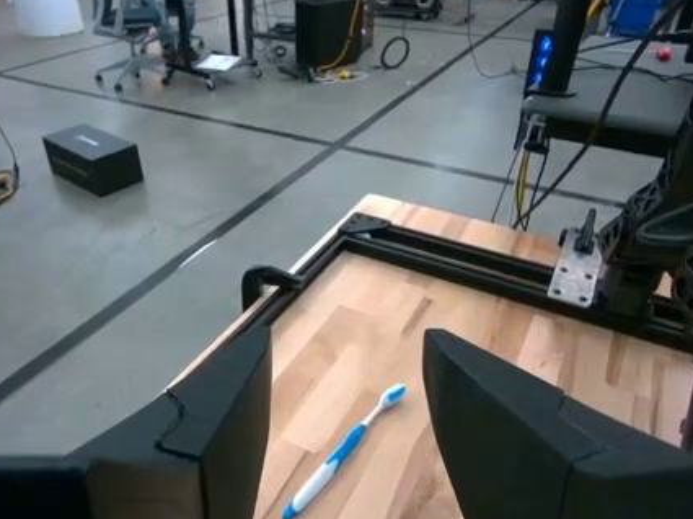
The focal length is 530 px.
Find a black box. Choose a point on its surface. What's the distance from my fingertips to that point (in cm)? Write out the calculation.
Where the fingertips would meet: at (348, 348), depth ≈ 11.0 cm
Black box: at (93, 159), depth ≈ 267.1 cm
Ahead = object depth - fingertip depth = 267.1 - 11.0 = 256.1 cm
Right of the fingertips ≈ -105.5 cm
Down from the fingertips ≈ -51.0 cm
Total distance = √(ahead² + right² + down²) = √(256.1² + (-105.5)² + (-51.0)²) = 281.6 cm
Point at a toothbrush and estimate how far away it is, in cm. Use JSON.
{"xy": [390, 397], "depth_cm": 53.3}
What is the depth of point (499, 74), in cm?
446.2
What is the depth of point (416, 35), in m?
5.436
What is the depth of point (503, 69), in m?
4.546
